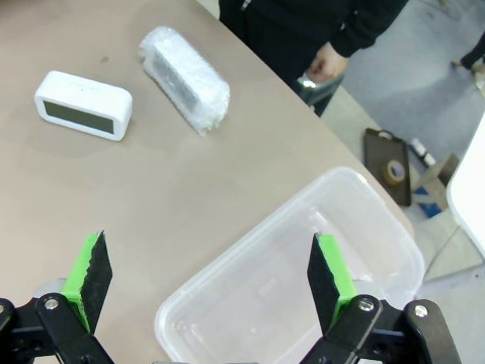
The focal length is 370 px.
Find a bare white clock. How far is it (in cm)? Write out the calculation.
Location: (84, 103)
Opposite edges: (36, 91), (130, 118)
Span in pixels = √((130 − 36)² + (118 − 91)²) = 98 px
Actual span ≈ 14.0 cm
Depth = focal length × actual span ÷ span in pixels = 370 × 14.0 ÷ 98 = 52.9 cm
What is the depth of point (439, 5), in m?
2.647
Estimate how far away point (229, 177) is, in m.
0.543
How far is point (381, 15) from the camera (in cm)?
62.6
